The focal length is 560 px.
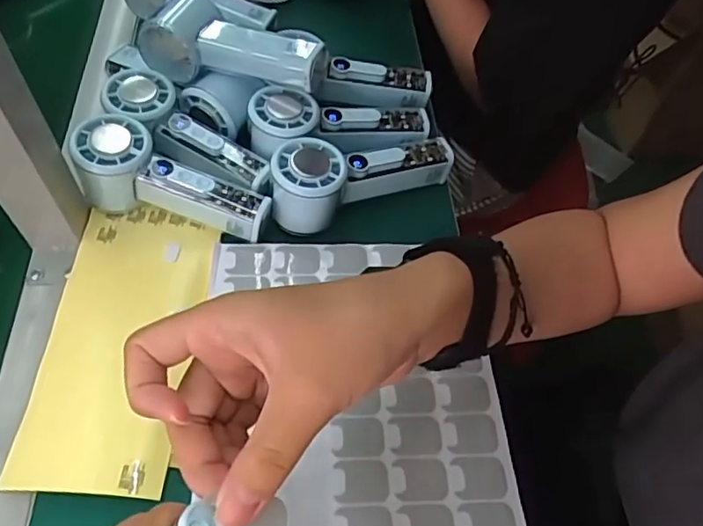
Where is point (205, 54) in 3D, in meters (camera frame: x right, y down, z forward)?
(-0.119, -0.170, 0.448)

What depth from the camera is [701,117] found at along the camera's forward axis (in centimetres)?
105.7

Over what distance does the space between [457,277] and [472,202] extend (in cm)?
54.1

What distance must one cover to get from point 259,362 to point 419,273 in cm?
8.3

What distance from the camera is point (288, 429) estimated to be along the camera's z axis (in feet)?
0.679

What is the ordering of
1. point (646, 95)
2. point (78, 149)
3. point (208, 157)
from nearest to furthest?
point (78, 149) → point (208, 157) → point (646, 95)

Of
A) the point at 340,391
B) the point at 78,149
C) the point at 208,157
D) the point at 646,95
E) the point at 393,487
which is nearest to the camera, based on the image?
the point at 340,391

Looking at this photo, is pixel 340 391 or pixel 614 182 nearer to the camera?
pixel 340 391

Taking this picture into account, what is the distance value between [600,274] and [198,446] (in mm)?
263

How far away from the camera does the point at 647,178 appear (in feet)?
5.029

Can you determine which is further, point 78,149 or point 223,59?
point 223,59

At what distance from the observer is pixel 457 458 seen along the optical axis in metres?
0.364

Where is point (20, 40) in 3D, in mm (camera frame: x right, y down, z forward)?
(-397, -266, 650)

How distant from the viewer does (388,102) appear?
0.520 m

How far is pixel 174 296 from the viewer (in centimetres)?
41.8

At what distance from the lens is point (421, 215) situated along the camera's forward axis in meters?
0.499

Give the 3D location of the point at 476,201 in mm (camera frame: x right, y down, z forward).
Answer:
(171, -84, 777)

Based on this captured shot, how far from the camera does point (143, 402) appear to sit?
8.55 inches

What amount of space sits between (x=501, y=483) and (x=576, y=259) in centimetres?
14.6

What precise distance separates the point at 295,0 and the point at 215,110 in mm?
252

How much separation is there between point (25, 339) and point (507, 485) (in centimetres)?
33.7

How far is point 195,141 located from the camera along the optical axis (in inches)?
17.53

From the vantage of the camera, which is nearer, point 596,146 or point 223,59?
point 223,59
